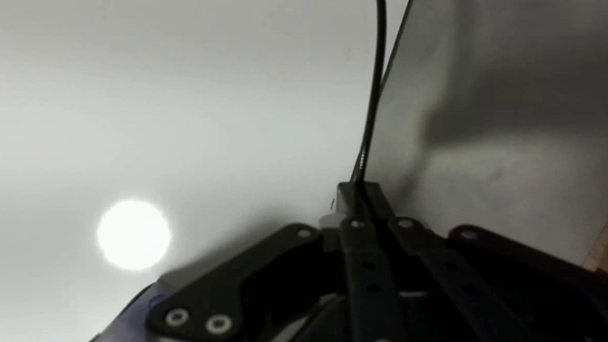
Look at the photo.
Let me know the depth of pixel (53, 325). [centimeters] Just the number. 29.3
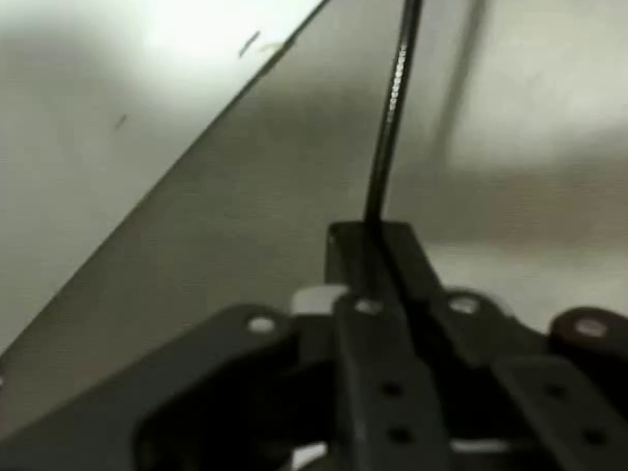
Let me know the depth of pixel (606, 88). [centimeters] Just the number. 20.5
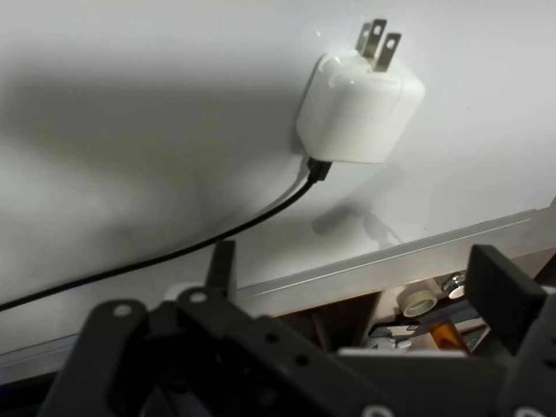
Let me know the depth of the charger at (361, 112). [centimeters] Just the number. 18.4
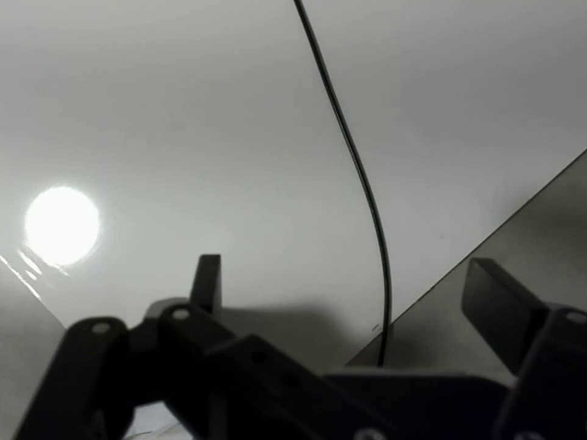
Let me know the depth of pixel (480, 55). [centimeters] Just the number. 35.4
